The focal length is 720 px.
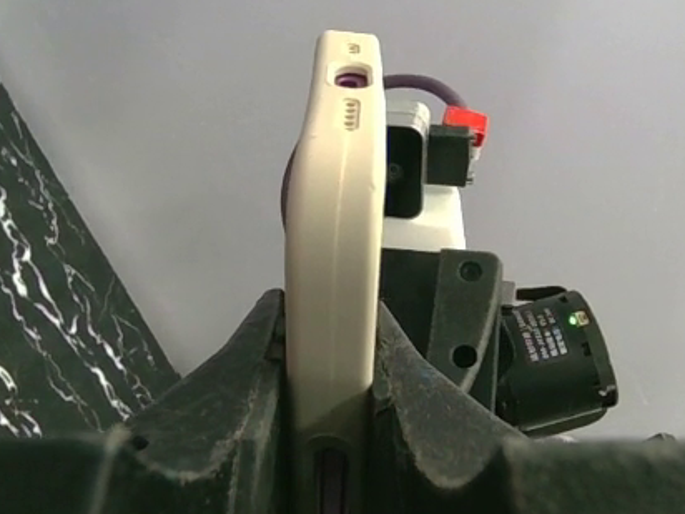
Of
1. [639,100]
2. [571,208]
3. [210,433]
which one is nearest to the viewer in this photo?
[210,433]

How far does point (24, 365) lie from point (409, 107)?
417 mm

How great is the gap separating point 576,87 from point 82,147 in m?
0.494

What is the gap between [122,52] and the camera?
0.705m

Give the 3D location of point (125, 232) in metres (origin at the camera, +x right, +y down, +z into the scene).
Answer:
(-0.228, -0.027, 0.755)

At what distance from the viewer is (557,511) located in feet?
0.107

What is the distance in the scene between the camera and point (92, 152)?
2.422 ft

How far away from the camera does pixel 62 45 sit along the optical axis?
710mm

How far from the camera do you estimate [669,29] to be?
2.083 feet

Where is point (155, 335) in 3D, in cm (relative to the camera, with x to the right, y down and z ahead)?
(-19.7, 8.2, 75.9)

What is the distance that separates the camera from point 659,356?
0.745 metres

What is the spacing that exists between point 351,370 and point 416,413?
13mm

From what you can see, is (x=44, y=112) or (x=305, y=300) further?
(x=44, y=112)

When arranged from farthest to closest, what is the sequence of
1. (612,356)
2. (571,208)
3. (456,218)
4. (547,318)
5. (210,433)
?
(612,356) → (571,208) → (547,318) → (456,218) → (210,433)

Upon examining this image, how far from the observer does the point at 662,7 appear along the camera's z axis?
629mm

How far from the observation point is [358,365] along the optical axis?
0.314ft

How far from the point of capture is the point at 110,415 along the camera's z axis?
2.070ft

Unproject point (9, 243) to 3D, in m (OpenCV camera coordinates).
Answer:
(-0.279, -0.011, 0.598)

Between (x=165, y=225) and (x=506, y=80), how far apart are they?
37.4 cm

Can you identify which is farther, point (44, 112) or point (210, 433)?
point (44, 112)

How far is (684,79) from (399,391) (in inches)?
25.90

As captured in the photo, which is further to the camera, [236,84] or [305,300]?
[236,84]

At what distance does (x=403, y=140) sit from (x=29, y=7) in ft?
1.932
